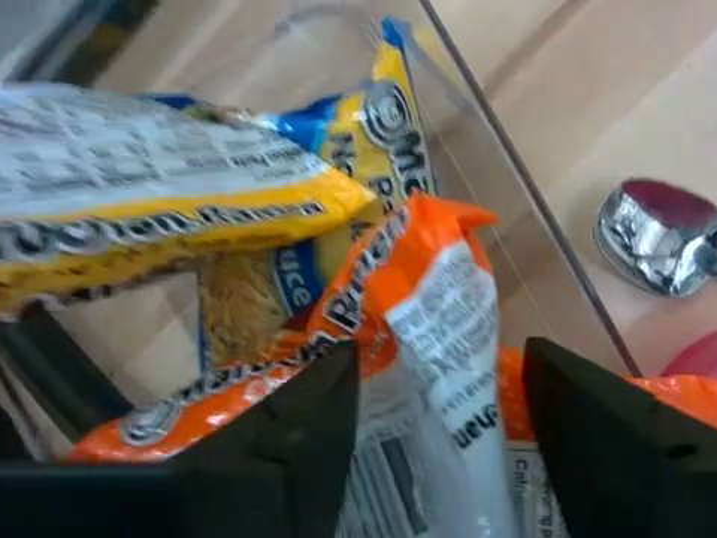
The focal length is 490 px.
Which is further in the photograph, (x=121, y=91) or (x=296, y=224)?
(x=121, y=91)

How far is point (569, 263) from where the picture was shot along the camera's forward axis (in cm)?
19.4

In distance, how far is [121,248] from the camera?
0.12m

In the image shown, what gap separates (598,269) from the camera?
19.1 centimetres

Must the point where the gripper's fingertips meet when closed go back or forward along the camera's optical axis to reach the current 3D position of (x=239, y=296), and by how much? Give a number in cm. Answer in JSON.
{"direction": "forward", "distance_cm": 5.3}

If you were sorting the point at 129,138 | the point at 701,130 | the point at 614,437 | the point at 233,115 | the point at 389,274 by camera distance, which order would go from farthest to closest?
1. the point at 701,130
2. the point at 233,115
3. the point at 129,138
4. the point at 389,274
5. the point at 614,437

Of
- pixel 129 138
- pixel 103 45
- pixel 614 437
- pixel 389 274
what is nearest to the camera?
pixel 614 437

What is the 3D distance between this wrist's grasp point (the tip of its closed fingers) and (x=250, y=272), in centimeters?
7.7

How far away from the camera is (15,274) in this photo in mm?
104

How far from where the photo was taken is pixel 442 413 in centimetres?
9.1

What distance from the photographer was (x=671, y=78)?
18.3 cm

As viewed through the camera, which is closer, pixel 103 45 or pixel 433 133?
pixel 433 133

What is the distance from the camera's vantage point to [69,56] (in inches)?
9.09

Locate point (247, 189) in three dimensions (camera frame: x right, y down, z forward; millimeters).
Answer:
(-30, -22, 137)

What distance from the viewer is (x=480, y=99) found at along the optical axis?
7.87 inches

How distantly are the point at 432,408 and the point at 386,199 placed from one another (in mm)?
79

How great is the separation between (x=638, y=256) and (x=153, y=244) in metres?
0.17

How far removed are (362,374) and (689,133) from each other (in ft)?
0.56

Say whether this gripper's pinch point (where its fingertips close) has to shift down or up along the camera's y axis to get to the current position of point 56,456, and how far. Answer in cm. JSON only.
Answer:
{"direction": "down", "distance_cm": 7.5}

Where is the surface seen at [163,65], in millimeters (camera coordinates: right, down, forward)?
(-88, -93, 228)

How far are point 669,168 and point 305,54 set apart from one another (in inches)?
6.32

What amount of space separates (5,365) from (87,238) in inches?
7.76

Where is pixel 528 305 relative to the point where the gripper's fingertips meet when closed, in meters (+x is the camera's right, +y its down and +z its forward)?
(0.053, -0.005, 0.092)

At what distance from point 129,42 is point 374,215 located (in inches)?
6.31

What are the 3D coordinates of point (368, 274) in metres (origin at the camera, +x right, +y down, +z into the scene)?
(0.002, 0.001, 0.105)

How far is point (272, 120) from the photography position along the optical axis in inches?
6.27

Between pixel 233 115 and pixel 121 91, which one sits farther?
pixel 121 91
